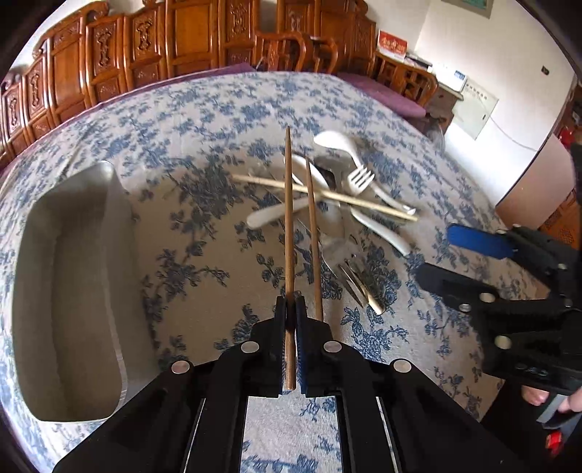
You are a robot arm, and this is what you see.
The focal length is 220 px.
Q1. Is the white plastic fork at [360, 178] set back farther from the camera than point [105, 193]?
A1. Yes

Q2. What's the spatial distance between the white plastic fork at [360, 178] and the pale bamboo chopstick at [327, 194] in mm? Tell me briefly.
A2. 56mm or so.

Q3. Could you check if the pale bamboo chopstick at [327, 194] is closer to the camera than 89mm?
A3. No

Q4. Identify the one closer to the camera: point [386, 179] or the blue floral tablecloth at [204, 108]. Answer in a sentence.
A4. Pretty sure it's point [386, 179].

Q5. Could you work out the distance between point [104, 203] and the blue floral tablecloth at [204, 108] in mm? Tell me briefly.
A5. Close to 241mm.

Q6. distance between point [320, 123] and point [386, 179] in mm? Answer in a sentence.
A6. My estimate is 147mm.

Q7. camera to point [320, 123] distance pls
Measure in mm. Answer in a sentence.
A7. It's about 319mm away.

